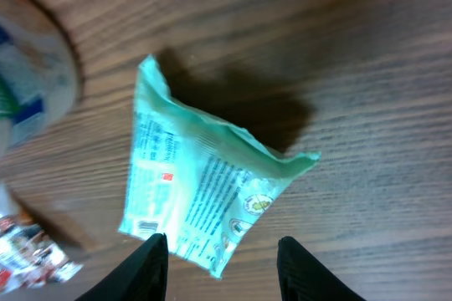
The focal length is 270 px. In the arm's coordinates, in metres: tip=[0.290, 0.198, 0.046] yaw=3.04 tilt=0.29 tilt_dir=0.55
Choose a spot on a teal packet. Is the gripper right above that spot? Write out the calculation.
Teal packet: pixel (209, 178)
Going straight down, the gripper lands at: (239, 198)
Offset right in the image ≈ -0.014 m
Offset up in the image ≈ 0.007 m
Image right, in the arm's axes = (cos(yaw), sin(yaw)) = (cos(3.04), sin(3.04)) = (-0.995, 0.101)
Image up, in the arm's axes = (-sin(yaw), cos(yaw)) = (-0.101, -0.995)
Move = offset right × image right + offset up × image up = -0.014 × (-0.995, 0.101) + 0.007 × (-0.101, -0.995) = (0.013, -0.008) m
Goal = tip + move = (0.290, 0.198) + (0.013, -0.008) = (0.303, 0.190) m
Length of the move = √(0.013² + (-0.008)²) = 0.015 m
Lined up (within 0.02 m)? 0.015 < 0.02, so yes
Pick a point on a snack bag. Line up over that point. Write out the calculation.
Snack bag: pixel (12, 259)
Going straight down, the gripper lands at: (239, 198)
Offset right in the image ≈ -0.189 m
Offset up in the image ≈ -0.122 m
Image right, in the arm's axes = (cos(yaw), sin(yaw)) = (cos(3.04), sin(3.04)) = (-0.995, 0.101)
Image up, in the arm's axes = (-sin(yaw), cos(yaw)) = (-0.101, -0.995)
Move = offset right × image right + offset up × image up = -0.189 × (-0.995, 0.101) + (-0.122) × (-0.101, -0.995) = (0.200, 0.102) m
Goal = tip + move = (0.290, 0.198) + (0.200, 0.102) = (0.490, 0.300) m
Length of the move = √(0.200² + 0.102²) = 0.225 m
Lined up to begin with (within 0.02 m)? 0.225 ≥ 0.02, so no
